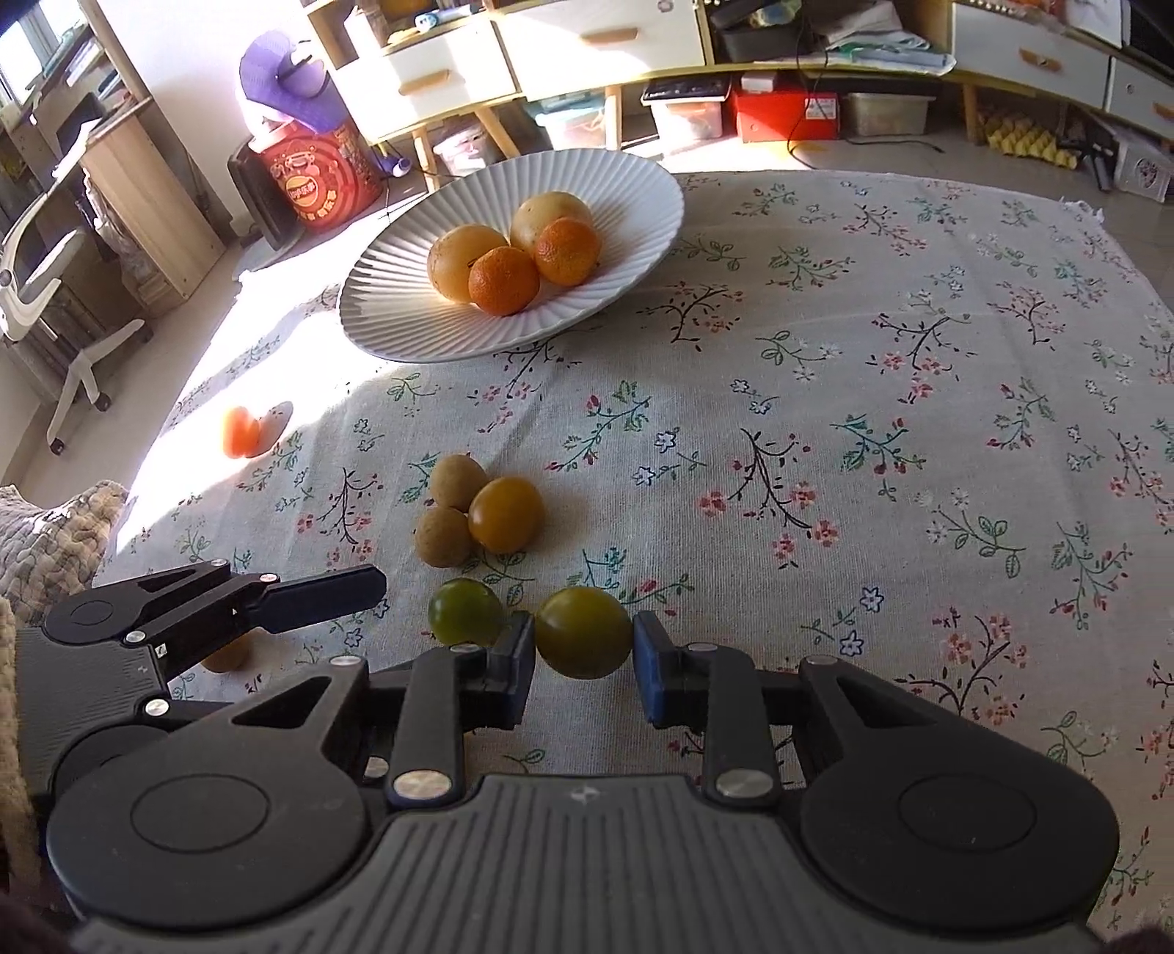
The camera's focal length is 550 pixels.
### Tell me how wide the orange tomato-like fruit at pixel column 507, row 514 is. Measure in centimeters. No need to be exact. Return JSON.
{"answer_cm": 3}

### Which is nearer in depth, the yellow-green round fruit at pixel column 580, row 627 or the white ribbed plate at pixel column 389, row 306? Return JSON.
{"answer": "yellow-green round fruit"}

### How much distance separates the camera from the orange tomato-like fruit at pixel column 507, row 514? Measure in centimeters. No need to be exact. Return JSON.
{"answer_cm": 20}

